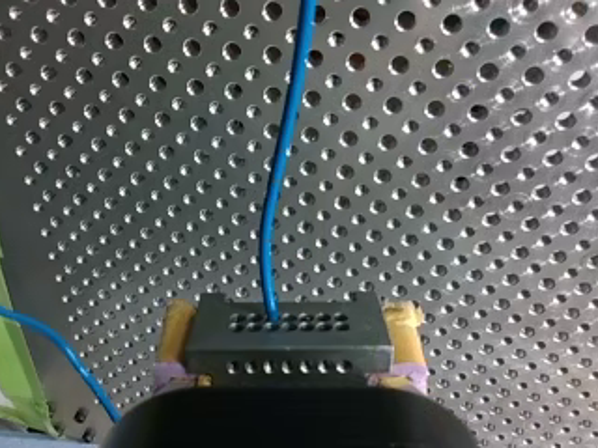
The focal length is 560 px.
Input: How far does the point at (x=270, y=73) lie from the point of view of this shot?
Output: 27.9 cm
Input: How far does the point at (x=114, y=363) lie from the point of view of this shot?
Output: 43.6 cm
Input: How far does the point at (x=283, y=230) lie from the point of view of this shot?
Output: 33.4 cm
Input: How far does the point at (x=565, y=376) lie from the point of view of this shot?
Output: 36.8 cm
